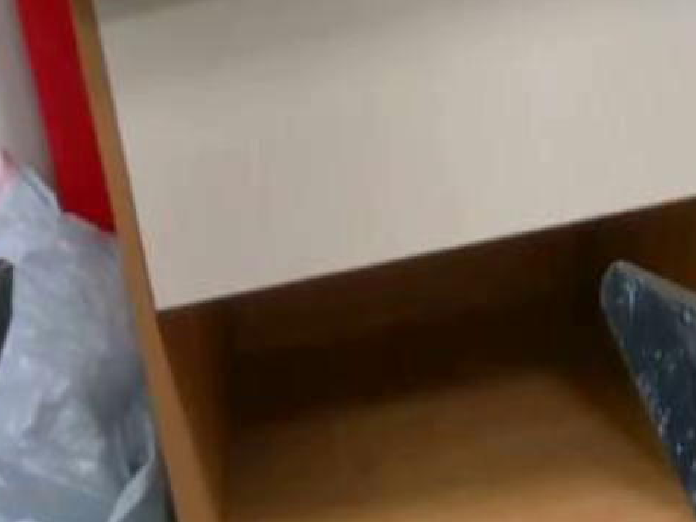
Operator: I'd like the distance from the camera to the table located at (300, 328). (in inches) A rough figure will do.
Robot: The depth at the table located at (300, 328) is 31 in.
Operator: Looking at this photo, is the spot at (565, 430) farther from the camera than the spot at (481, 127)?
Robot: Yes.
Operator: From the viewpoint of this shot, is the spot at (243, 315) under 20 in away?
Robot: No.
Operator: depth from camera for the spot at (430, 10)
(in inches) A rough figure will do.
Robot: The depth of the spot at (430, 10) is 15 in.
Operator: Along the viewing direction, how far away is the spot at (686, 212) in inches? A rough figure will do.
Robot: The spot at (686, 212) is at a depth of 22 in.
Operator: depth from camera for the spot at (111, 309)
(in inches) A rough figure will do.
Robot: Relative to the camera, the spot at (111, 309) sits at a depth of 21 in.
